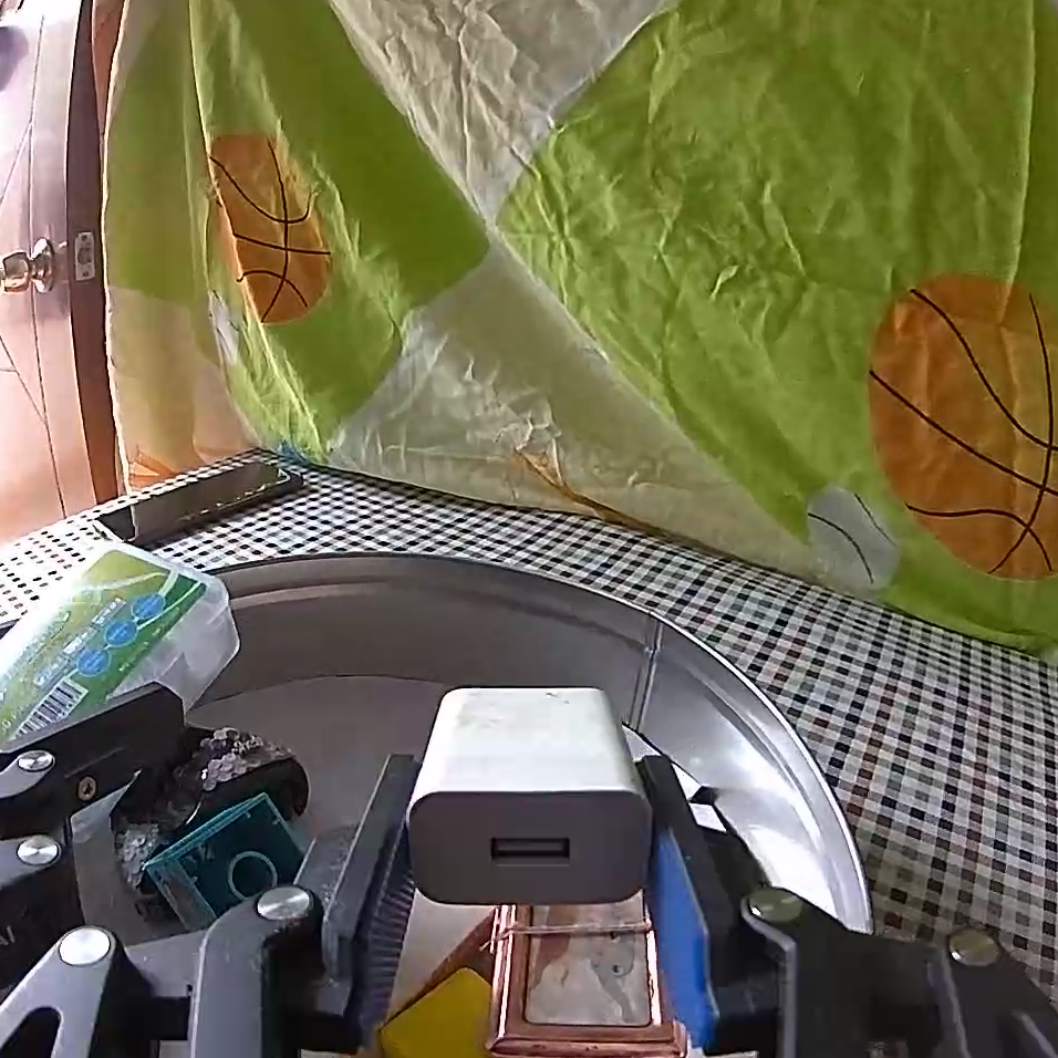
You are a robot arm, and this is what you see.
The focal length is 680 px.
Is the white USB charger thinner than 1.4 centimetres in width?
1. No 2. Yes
1
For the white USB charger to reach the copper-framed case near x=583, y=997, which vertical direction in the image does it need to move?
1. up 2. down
2
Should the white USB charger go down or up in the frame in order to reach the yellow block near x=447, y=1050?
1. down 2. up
1
